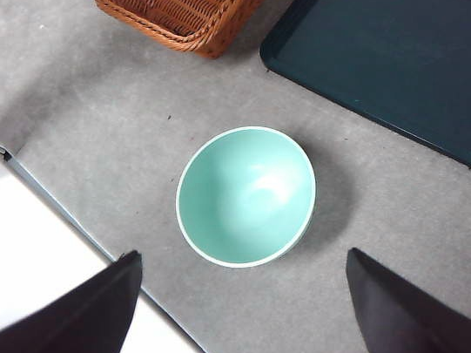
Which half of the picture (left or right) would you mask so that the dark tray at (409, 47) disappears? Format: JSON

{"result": "right"}

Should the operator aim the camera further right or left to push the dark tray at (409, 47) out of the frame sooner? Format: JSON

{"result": "left"}

